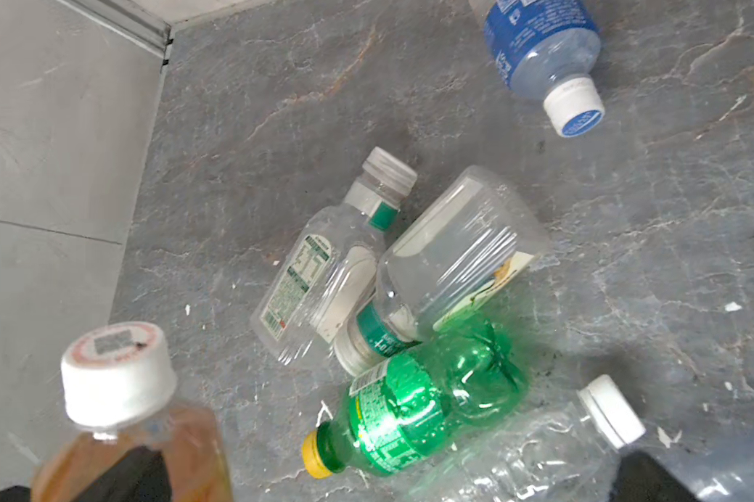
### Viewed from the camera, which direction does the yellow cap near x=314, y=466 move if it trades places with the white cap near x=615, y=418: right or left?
Right

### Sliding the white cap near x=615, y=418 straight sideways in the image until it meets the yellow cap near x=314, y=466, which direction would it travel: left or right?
Left

